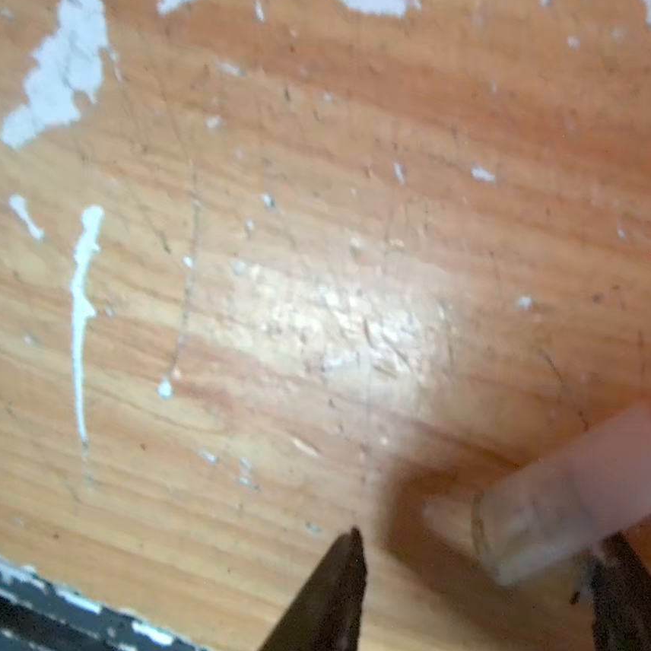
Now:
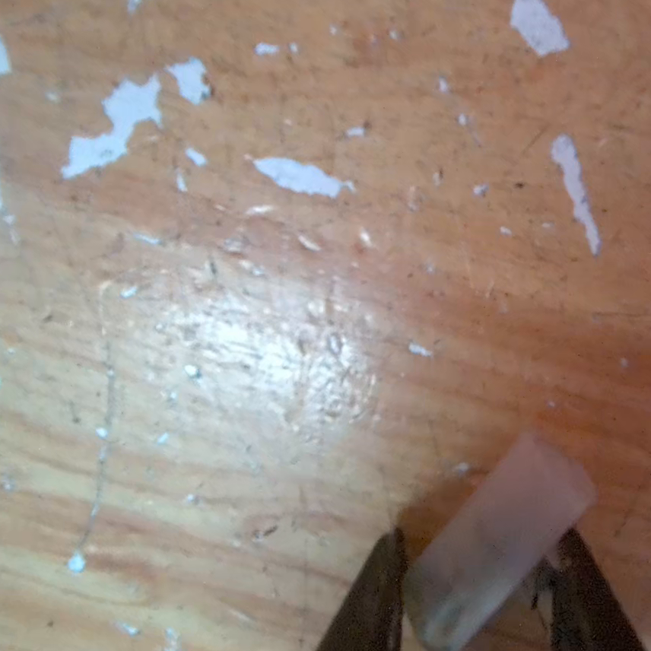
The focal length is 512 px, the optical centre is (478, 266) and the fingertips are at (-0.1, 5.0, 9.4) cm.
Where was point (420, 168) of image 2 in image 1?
out of view
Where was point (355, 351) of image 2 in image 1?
[419, 177]
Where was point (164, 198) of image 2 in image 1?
[244, 28]
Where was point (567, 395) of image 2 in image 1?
[637, 222]
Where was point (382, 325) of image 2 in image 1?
[446, 149]
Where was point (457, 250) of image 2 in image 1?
[522, 66]
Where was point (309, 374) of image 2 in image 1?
[374, 202]
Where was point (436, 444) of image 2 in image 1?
[498, 276]
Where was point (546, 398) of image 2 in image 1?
[614, 227]
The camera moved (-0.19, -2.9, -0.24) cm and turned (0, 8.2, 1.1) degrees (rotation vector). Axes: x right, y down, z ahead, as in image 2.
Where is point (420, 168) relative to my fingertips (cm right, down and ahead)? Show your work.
Match in image 1: out of view, so can't triangulate
Estimated depth ≈ 8.7 cm
Right of the camera ≈ -1.0 cm
Down from the camera ≈ -1.5 cm
From the fingertips = (right, down, depth) − fingertips = (-1.0, -1.5, 8.7) − (-0.1, 5.0, 9.4) = (-0.9, -6.5, -0.7) cm
Between the fingers? no
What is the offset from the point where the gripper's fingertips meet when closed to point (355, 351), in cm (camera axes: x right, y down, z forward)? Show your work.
Match in image 1: (419, 177)
Lens distortion: small
Without the rotation = (419, 177) rotated by (0, -8.2, -1.1) degrees = (341, 176)
Disparity in y = 176 − 351 = -175 px
Pixels from centre = 176 − 266 = -90 px
Depth = (focal length × move down − pixels from centre × move ahead) / disparity = (512 × (-2.9) − (-90) × (-0.24)) / (-175) = (-1484.8 − 21.6) / (-175) = -1506.4 / (-175) = 8.6 cm
Right of the camera = (x − centre x) × depth / focal length = (355 − 478) × 8.6 / 512 = -2.1 cm
Down from the camera = (y − centre y) × depth / focal length = (351 − 266) × 8.6 / 512 = 1.4 cm
From the fingertips = (right, down, depth) − fingertips = (-2.1, 1.4, 8.6) − (-0.1, 5.0, 9.4) = (-2.0, -3.6, -0.8) cm
Between the fingers? no
